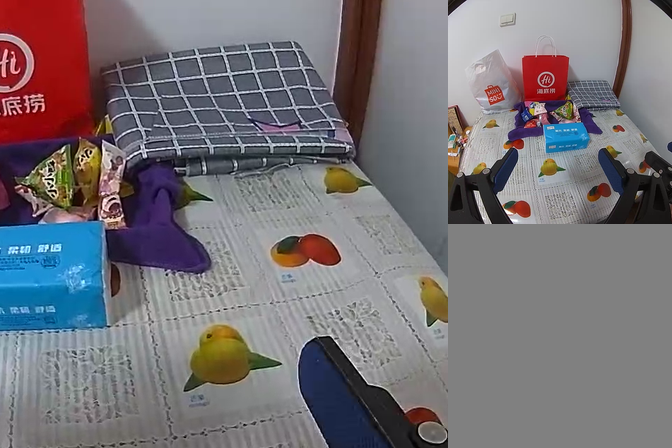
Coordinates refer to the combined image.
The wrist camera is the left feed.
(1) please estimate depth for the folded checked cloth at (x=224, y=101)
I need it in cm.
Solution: Roughly 63.5 cm.
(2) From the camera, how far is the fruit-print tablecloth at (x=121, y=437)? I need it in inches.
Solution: It's roughly 11.6 in from the lens.
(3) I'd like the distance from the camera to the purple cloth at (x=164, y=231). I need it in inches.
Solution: Around 17.0 in.
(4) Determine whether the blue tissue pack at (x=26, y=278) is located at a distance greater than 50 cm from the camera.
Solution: Nope
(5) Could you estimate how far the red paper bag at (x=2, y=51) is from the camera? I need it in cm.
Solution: Close to 46.8 cm.
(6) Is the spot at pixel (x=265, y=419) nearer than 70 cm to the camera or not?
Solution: Yep
